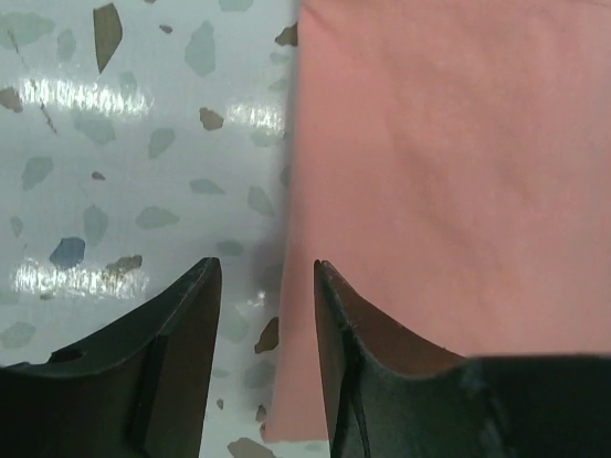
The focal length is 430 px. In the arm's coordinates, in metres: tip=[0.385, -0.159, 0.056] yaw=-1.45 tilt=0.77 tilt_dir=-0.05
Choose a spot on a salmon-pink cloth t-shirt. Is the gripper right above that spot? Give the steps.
Salmon-pink cloth t-shirt: pixel (463, 182)
Where the gripper would land: (254, 243)
Gap right in the picture ≈ 0.093 m
Gap up in the picture ≈ 0.027 m
Picture right, in the arm's axes = (cos(yaw), sin(yaw)) = (cos(-1.45), sin(-1.45)) = (0.121, -0.993)
Picture up, in the arm's axes = (-sin(yaw), cos(yaw)) = (0.993, 0.121)
Move = gap right × picture right + gap up × picture up = 0.093 × (0.121, -0.993) + 0.027 × (0.993, 0.121) = (0.038, -0.089) m
New position = tip + move = (0.385, -0.159) + (0.038, -0.089) = (0.423, -0.248) m
Length of the move = √(0.038² + (-0.089)²) = 0.097 m
Lined up (within 0.02 m)? 0.097 ≥ 0.02, so no
